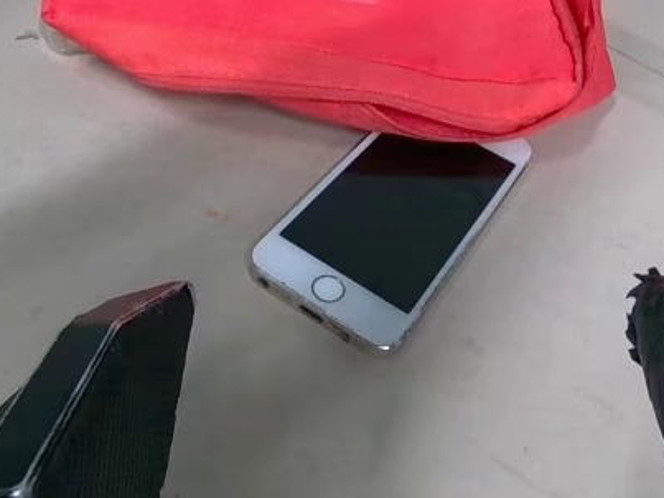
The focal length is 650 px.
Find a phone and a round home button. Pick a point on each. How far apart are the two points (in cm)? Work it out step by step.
Phone: pixel (361, 256), depth ≈ 20.9 cm
Round home button: pixel (328, 289), depth ≈ 19.9 cm
Difference in the image plane ≈ 1.4 cm
Depth difference = 20.9 - 19.9 = 1.0 cm
Distance = √(difference in the image plane² + depth difference²) = √(1.4² + 1.0²) = 1.7 cm
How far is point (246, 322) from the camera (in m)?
0.193
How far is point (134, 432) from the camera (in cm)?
7.7
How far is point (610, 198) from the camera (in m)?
0.249
